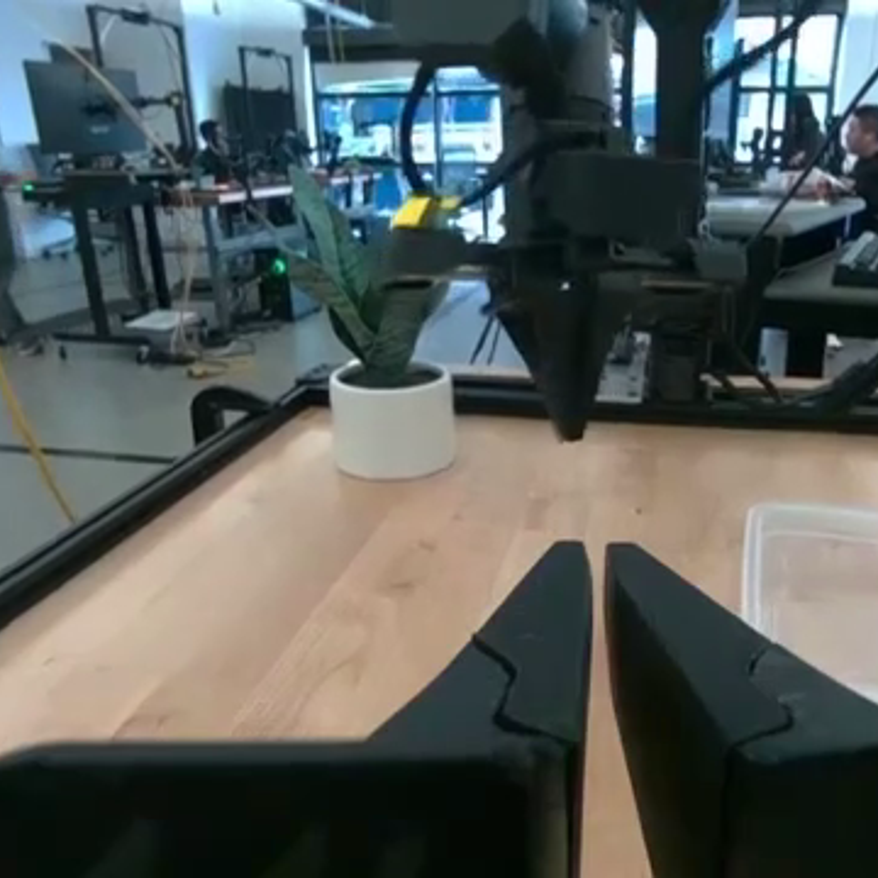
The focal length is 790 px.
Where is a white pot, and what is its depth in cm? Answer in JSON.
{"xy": [396, 437], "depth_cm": 59.6}
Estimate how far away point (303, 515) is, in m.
0.55
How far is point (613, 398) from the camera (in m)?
0.73
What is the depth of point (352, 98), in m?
4.29
